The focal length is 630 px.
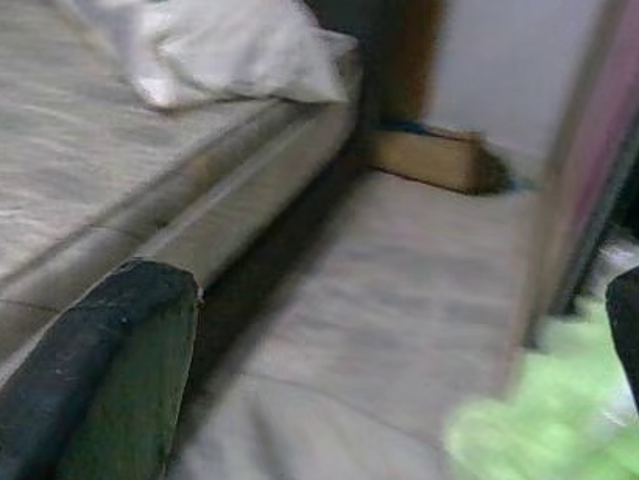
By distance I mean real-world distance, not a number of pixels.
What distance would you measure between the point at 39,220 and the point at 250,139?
14.18 inches

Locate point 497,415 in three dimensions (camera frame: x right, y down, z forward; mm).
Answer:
(214, 210, 752)

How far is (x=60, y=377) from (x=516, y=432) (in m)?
0.717

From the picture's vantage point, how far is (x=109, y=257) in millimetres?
714

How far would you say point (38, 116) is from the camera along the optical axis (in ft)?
2.852

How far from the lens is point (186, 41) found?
0.941 meters

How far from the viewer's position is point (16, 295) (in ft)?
1.983

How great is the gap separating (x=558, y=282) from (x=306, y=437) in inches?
17.78

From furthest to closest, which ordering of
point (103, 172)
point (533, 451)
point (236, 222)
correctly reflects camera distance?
point (236, 222) → point (103, 172) → point (533, 451)

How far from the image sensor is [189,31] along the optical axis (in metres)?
0.945

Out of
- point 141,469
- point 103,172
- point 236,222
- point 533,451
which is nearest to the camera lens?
point 141,469

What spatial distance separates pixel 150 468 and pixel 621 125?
927 millimetres

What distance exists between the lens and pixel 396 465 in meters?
0.954

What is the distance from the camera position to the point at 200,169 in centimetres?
85.9

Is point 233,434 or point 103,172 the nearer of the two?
point 103,172

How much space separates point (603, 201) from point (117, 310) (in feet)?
2.987

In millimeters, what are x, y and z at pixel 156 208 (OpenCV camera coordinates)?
(-196, -39, 786)

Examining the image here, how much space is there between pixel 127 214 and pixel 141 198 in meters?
0.031

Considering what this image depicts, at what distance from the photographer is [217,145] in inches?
35.13

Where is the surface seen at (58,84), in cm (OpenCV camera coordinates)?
(-38.1, -22.7, 95.7)

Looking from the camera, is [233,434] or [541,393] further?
[233,434]

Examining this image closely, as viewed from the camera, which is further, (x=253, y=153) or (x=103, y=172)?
(x=253, y=153)

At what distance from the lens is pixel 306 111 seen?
1.102 metres
